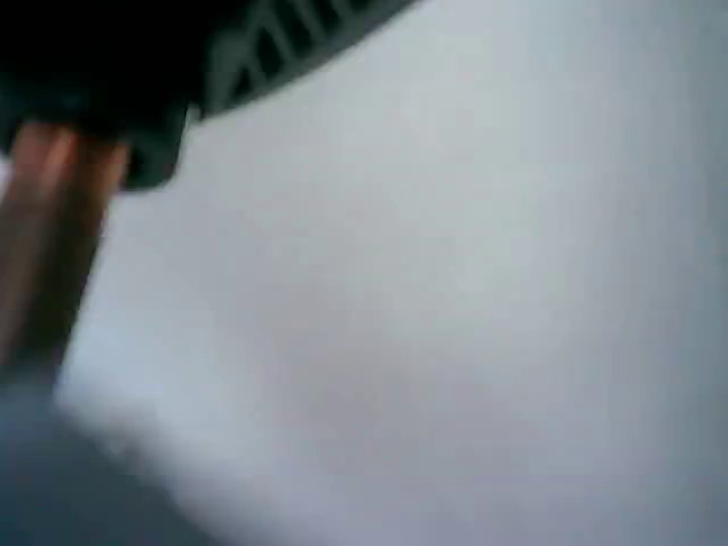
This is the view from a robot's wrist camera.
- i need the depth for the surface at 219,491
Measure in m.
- 0.213 m.
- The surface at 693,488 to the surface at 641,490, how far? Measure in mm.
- 31 mm.
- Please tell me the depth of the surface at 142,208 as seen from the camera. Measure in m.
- 0.305 m.
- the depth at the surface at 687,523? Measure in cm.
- 24.0 cm.
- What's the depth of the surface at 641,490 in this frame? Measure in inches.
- 9.7 in.
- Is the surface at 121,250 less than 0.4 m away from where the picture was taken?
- Yep.
